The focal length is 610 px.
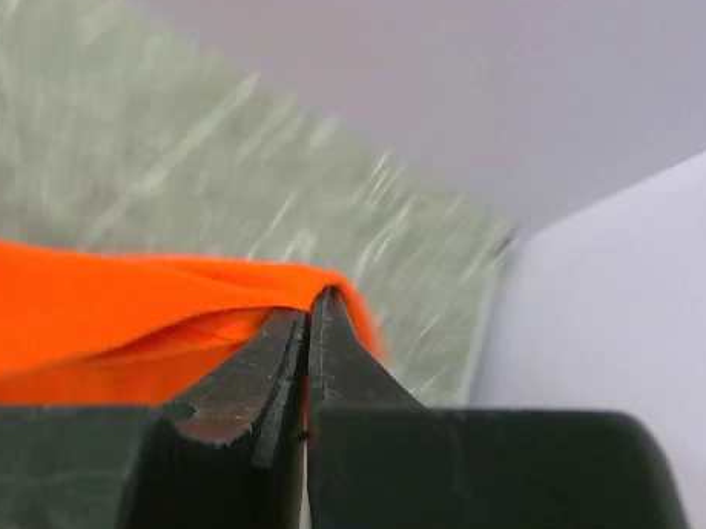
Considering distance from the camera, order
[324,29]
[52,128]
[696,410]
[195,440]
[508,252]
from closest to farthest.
[195,440] → [696,410] → [52,128] → [324,29] → [508,252]

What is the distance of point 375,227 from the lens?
610 mm

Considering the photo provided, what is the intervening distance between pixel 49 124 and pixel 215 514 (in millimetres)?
536

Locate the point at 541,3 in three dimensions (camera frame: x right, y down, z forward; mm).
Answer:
(140, -194, 440)

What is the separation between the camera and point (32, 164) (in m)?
0.491

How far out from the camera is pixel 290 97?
0.608 meters

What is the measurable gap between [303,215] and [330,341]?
481mm

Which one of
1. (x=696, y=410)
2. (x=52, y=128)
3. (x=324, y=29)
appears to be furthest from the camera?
(x=324, y=29)

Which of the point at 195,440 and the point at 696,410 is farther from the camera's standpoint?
the point at 696,410

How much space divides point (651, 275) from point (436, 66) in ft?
0.838

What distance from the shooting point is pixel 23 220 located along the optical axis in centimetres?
47.9

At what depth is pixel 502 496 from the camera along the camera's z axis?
0.105 ft

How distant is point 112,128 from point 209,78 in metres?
0.108

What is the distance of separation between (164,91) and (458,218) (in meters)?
0.327

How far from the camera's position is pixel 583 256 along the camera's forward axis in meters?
0.603

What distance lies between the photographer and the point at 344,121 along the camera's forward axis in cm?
62.6

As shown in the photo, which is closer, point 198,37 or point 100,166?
point 100,166

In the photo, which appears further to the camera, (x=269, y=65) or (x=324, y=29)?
(x=269, y=65)

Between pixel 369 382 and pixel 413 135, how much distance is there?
0.571m

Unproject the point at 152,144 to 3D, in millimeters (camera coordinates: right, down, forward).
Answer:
(-182, -109, 537)

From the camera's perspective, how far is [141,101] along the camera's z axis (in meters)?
0.542

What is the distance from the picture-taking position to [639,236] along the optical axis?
0.542 m

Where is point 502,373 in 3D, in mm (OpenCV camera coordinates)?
(151, 109, 622)
